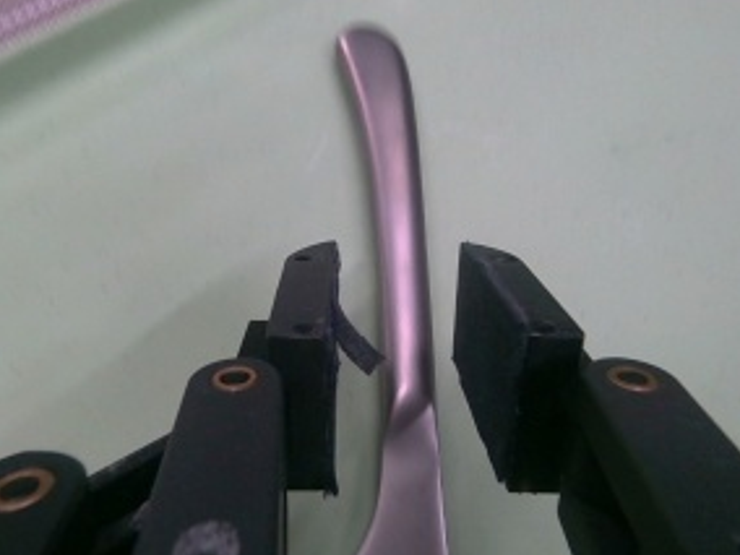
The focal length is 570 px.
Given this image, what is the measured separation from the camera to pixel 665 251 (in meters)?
0.15

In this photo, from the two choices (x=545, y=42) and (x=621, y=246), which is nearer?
(x=621, y=246)

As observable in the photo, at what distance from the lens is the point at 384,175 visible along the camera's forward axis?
0.471 ft

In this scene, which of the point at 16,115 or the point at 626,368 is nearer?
the point at 626,368

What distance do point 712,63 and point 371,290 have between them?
147 millimetres

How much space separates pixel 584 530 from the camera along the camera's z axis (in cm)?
7.1

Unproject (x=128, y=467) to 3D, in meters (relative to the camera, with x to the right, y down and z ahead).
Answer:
(-0.029, 0.023, 0.066)

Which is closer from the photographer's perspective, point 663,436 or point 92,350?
point 663,436

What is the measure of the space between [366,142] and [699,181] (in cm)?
9.7

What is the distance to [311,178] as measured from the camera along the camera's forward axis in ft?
0.46

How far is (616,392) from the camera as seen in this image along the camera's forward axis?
7.1cm

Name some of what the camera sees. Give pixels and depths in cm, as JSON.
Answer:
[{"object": "handle", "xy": [397, 272], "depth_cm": 13.1}]

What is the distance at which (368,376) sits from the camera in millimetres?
107

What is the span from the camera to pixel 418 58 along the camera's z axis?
16.7cm

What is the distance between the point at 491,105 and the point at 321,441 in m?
0.12

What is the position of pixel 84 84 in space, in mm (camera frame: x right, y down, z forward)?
(-73, -49, 141)

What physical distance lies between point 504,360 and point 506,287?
0.01 meters

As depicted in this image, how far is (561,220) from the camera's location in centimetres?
15.0
